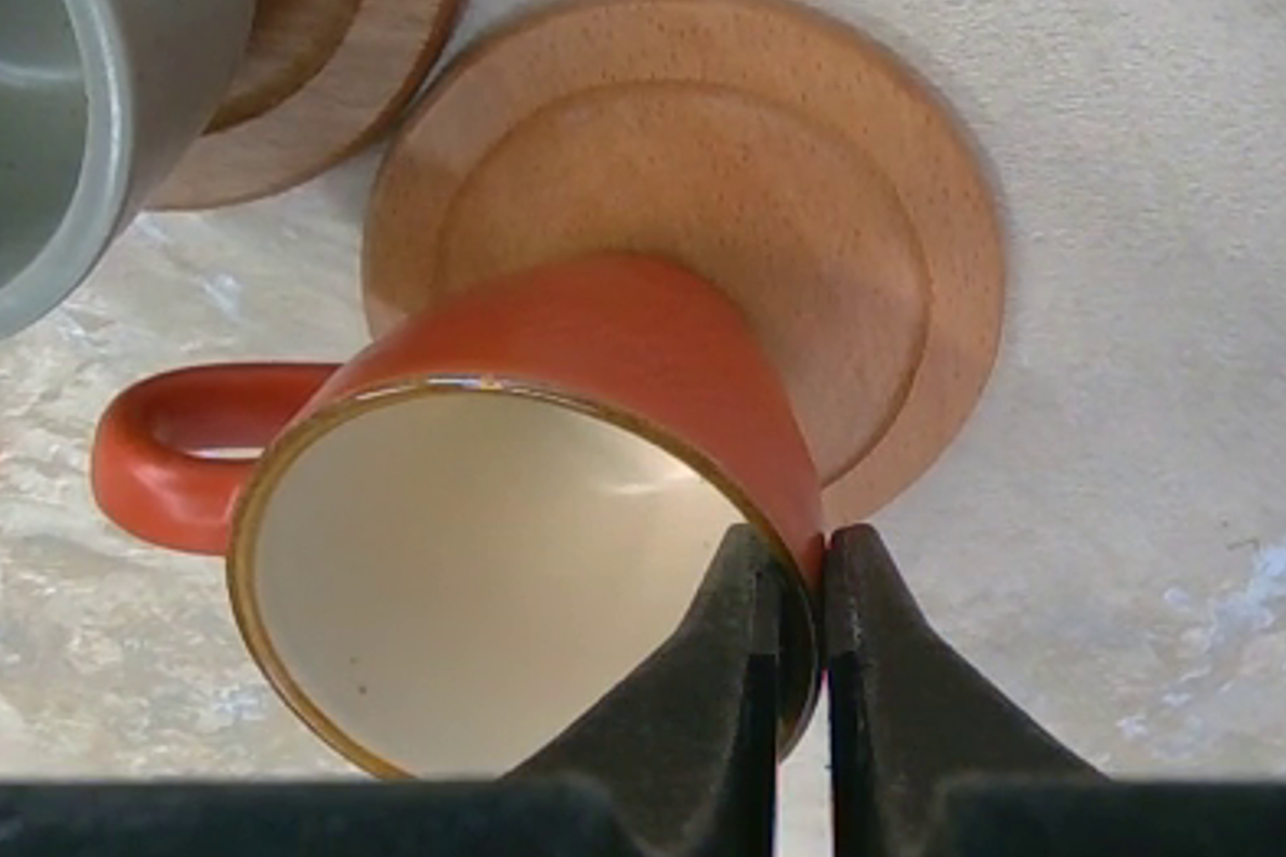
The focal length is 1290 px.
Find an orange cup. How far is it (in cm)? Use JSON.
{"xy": [485, 508], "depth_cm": 16.9}
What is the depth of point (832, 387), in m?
0.189
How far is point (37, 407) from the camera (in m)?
0.195
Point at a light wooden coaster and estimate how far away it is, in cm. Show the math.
Location: (724, 132)
Edge pixels: (425, 100), (995, 340)
Size in the image = √((995 - 425)² + (340 - 100)²) = 618 px
True size ≈ 8.3 cm
Distance from the camera = focal length · true size / size in the image = 1290 · 8.3 / 618 = 17.3 cm
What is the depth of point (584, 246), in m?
0.175
